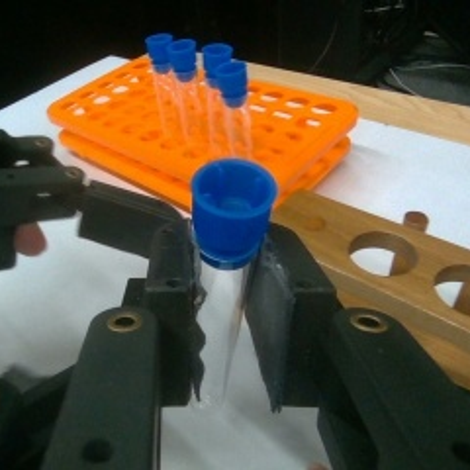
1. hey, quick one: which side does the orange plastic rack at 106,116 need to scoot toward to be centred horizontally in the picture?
Right
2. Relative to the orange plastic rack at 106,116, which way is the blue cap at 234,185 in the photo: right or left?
Right
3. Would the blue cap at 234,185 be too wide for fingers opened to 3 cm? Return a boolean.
False
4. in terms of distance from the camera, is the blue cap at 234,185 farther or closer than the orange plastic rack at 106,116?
Closer
